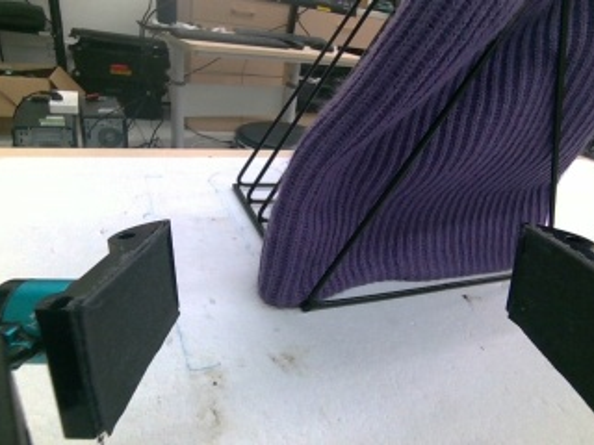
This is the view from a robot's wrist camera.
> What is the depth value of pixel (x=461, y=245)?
approximately 26.5 cm
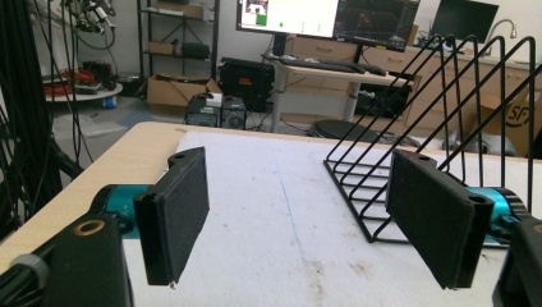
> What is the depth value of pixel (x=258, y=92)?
approximately 287.3 cm
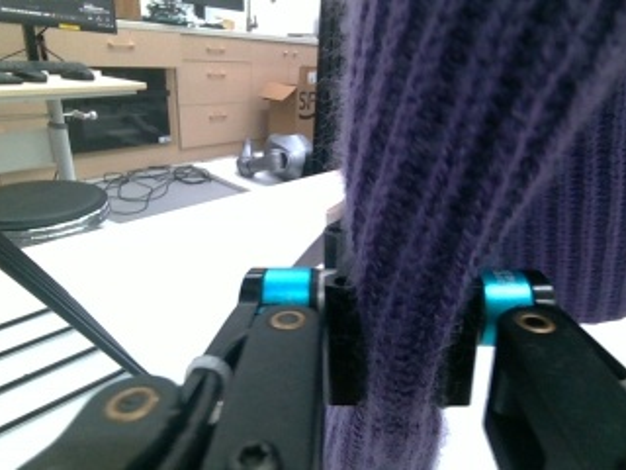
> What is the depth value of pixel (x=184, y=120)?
approximately 289.1 cm
